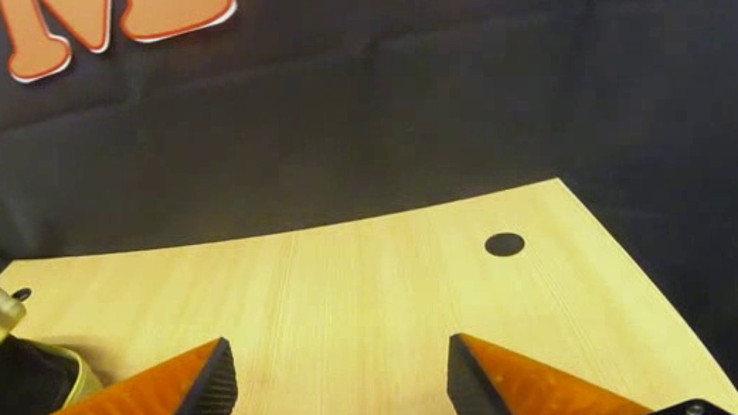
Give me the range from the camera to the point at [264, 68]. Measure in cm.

About 53.0 centimeters.

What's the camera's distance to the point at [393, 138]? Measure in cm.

The camera is 61.9 centimeters from the point at [393, 138].

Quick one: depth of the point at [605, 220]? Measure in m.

0.734 meters.

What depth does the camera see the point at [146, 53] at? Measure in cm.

It's 49.5 centimeters away.

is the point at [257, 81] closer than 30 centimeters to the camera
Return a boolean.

False

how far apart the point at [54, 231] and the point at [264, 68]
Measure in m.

Around 0.546 meters, point to point.

